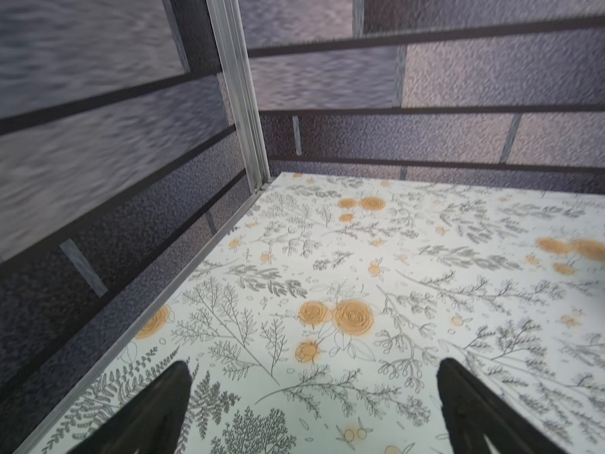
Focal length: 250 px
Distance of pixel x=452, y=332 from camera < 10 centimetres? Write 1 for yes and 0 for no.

0

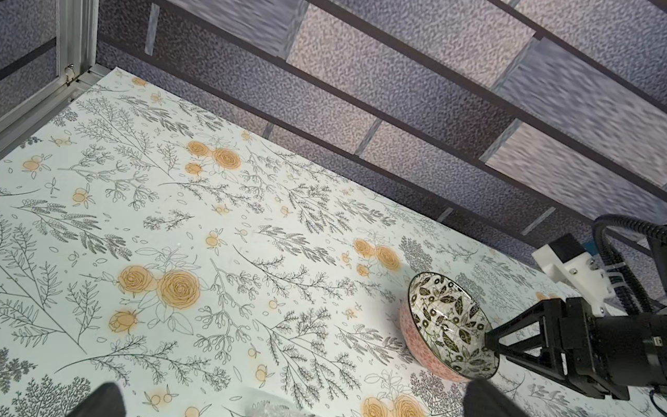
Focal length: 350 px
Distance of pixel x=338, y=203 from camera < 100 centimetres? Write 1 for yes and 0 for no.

1

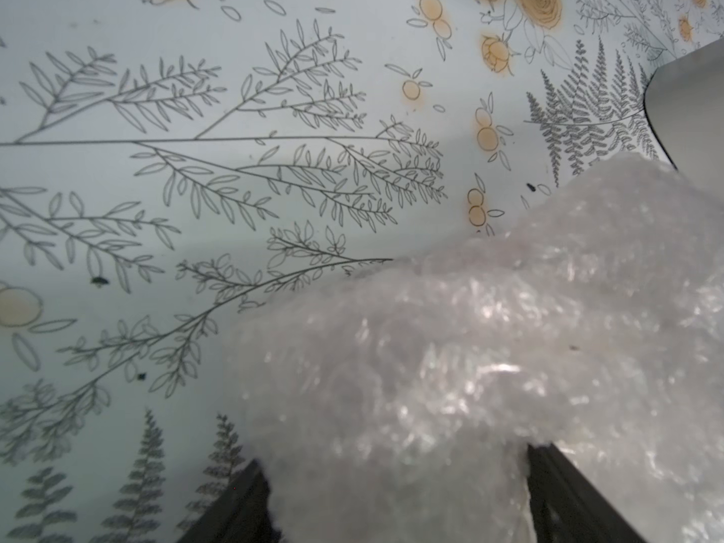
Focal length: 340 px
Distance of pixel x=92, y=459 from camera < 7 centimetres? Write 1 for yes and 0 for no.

0

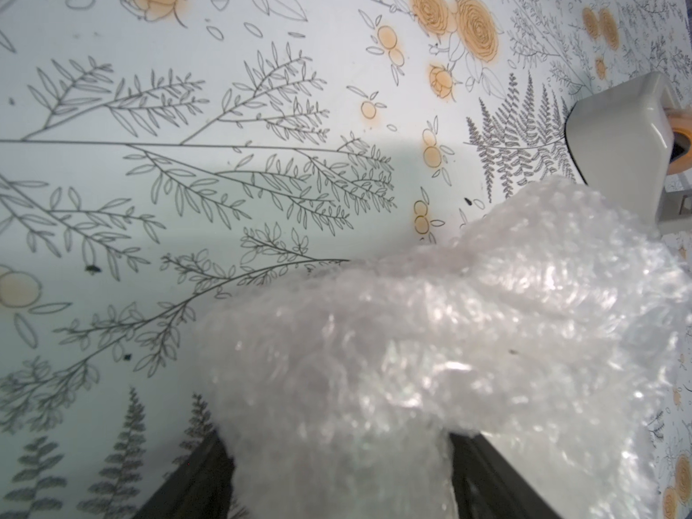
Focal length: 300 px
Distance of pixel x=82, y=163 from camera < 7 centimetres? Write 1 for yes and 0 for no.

0

